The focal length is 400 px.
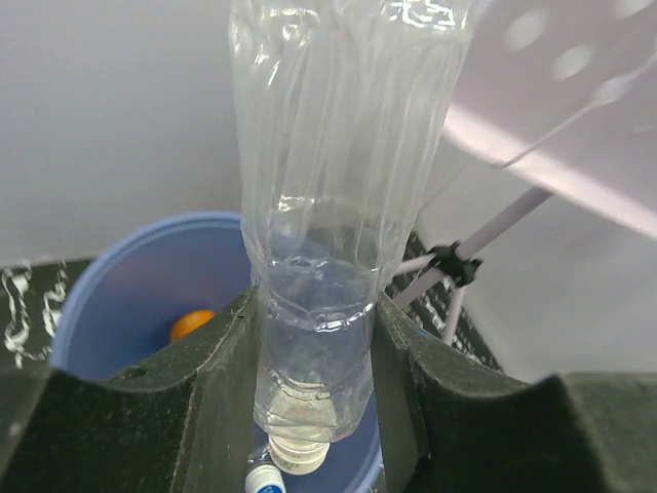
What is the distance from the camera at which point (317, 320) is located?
14.4 centimetres

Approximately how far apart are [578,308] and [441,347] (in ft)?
2.530

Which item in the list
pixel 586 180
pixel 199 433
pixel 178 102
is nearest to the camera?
pixel 199 433

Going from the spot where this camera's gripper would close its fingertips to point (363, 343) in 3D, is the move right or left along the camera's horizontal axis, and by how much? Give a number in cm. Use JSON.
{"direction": "right", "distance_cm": 1.8}

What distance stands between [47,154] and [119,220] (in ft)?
0.454

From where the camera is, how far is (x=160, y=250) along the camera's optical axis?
324 mm

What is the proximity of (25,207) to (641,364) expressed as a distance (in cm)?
91.3

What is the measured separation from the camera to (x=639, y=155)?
317 mm

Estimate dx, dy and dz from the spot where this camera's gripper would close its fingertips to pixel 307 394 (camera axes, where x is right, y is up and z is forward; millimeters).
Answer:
(-4, -39, 10)

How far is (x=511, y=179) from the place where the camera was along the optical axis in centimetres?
78.7

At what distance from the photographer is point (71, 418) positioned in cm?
4.0

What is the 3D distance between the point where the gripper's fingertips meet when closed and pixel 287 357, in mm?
25

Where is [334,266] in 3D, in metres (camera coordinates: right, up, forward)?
(0.005, -0.006, 0.145)

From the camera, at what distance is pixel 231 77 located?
42.2 centimetres

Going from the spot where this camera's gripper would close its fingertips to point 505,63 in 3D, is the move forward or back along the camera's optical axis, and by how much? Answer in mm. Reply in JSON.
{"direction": "forward", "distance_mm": 97}

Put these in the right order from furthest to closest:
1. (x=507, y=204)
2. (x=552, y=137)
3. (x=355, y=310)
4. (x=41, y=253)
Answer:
(x=507, y=204) → (x=41, y=253) → (x=552, y=137) → (x=355, y=310)

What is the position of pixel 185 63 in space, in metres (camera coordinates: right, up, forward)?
(-0.131, 0.180, 0.385)

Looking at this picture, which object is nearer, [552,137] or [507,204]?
[552,137]

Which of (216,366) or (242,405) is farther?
(242,405)

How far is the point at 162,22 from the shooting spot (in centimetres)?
34.4

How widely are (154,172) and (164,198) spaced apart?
0.053 m

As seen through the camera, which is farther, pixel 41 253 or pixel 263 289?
pixel 41 253

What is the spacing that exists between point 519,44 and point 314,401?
23.4cm

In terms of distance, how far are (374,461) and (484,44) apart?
0.282 metres

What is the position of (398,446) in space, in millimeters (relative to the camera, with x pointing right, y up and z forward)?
(18, -47, 95)

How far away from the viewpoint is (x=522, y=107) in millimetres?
271

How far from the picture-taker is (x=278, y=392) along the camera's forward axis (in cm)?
16.0
